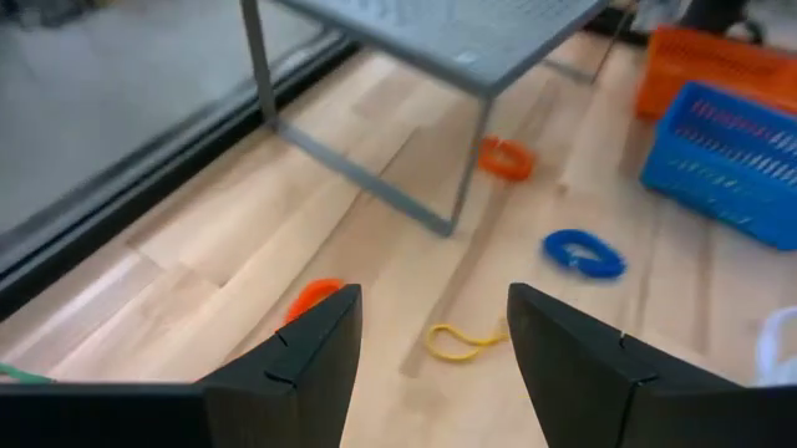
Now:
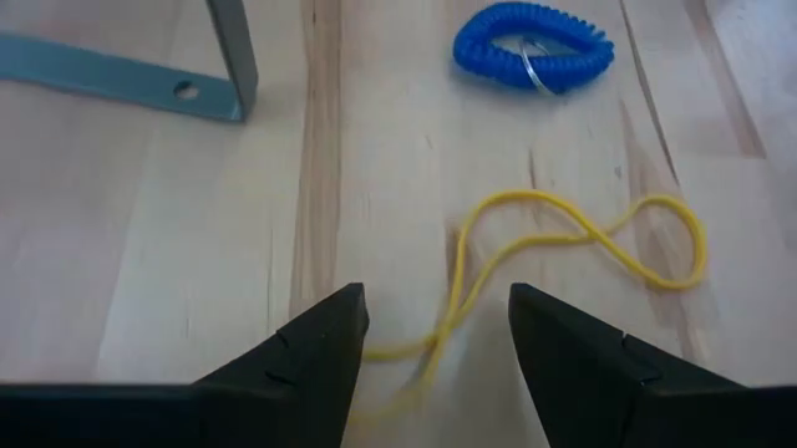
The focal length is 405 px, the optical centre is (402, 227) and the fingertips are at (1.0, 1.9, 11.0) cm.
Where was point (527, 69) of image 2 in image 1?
[572, 259]
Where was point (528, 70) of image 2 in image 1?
[573, 260]
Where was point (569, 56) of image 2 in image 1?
[598, 262]
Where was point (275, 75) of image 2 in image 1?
[465, 224]
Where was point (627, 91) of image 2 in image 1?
[630, 294]
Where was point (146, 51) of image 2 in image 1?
[424, 199]
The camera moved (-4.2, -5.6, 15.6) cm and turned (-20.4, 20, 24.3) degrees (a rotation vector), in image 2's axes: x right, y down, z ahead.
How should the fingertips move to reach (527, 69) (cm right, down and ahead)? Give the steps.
In image 1: (572, 259)
Lens distortion: small
Corrected for the turn = (572, 259) rotated by (20.4, -20, -24.3) degrees = (397, 74)
Shift in x = 397 - 527 = -130 px
Pixels from centre = 397 - 402 = -5 px
Depth = (focal length * move right - pixels from centre * move ahead) / shift = (405 * (-4.2) - (-5) * 15.6) / (-130) = (-1701 - (-78)) / (-130) = -1623 / (-130) = 12.5 cm
Right of the camera = (x - centre x) * depth / focal length = (527 - 402) * 12.5 / 405 = 3.9 cm
Down from the camera = (y - centre y) * depth / focal length = (69 - 227) * 12.5 / 405 = -4.9 cm
From the fingertips = (right, down, depth) - fingertips = (3.9, -4.9, 12.5) - (1.0, 1.9, 11.0) = (2.9, -6.8, 1.5) cm
Between the fingers? no
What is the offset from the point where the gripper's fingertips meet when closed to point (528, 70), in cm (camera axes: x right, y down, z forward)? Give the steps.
In image 1: (573, 260)
Lens distortion: small
Corrected for the turn = (573, 260) rotated by (20.4, -20, -24.3) degrees = (398, 75)
Shift in x = 398 - 528 = -130 px
Pixels from centre = 398 - 402 = -4 px
Depth = (focal length * move right - pixels from centre * move ahead) / shift = (405 * (-4.2) - (-4) * 15.6) / (-130) = (-1701 - (-62.4)) / (-130) = -1638.6 / (-130) = 12.6 cm
Right of the camera = (x - centre x) * depth / focal length = (528 - 402) * 12.6 / 405 = 3.9 cm
Down from the camera = (y - centre y) * depth / focal length = (70 - 227) * 12.6 / 405 = -4.9 cm
From the fingertips = (right, down, depth) - fingertips = (3.9, -4.9, 12.6) - (1.0, 1.9, 11.0) = (2.9, -6.8, 1.6) cm
Between the fingers? no
